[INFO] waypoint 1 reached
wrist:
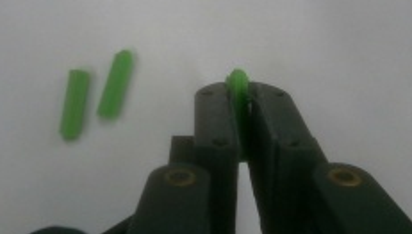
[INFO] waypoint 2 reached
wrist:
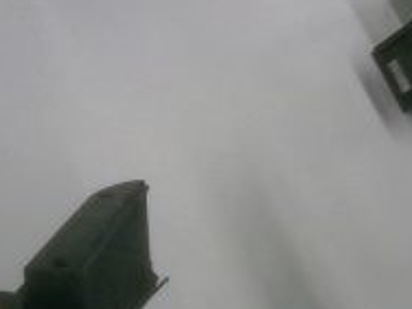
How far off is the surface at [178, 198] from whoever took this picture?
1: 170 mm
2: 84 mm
1
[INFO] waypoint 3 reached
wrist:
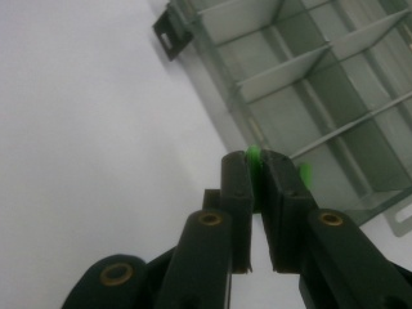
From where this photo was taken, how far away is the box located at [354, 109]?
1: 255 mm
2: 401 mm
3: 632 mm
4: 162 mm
4
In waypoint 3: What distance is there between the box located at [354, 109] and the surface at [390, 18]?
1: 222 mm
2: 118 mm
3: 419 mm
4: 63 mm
4
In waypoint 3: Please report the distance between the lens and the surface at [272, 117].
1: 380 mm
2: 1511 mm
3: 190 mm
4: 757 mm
3
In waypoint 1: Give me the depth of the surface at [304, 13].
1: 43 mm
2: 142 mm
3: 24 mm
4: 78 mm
2
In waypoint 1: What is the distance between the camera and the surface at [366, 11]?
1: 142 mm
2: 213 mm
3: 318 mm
1
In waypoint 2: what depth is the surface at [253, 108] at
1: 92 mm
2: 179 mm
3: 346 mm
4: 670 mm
2
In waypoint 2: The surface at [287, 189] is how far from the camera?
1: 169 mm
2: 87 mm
1
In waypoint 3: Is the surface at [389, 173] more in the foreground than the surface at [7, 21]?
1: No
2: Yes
2
